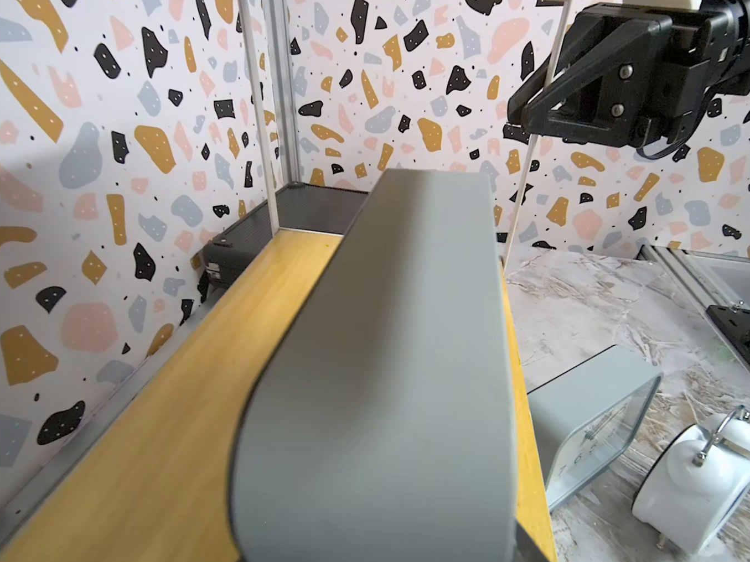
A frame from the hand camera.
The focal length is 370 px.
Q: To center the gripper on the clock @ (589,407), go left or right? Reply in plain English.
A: Should be right.
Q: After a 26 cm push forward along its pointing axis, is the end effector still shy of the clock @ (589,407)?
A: nope
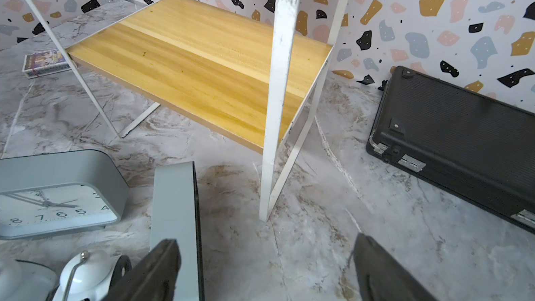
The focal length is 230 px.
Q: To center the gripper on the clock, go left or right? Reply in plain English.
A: Should be left.
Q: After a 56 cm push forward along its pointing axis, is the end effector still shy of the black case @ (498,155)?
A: nope
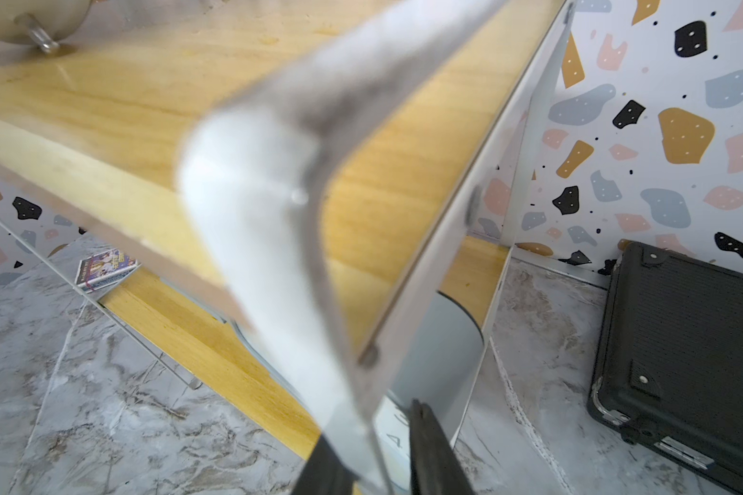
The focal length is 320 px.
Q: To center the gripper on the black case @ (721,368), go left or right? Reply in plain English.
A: Should be right.
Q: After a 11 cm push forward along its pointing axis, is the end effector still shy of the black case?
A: yep
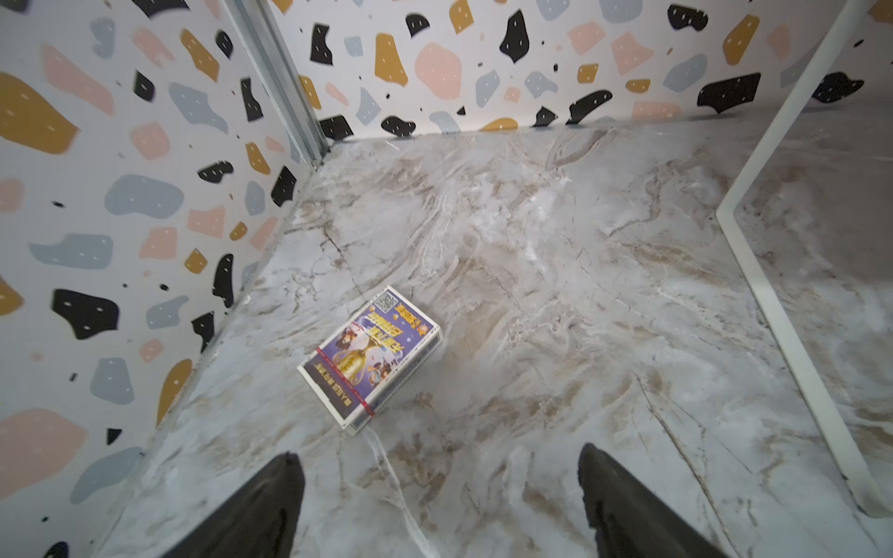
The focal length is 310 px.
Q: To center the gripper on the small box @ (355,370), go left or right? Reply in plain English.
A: Should be left.
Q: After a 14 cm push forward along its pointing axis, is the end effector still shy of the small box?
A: nope
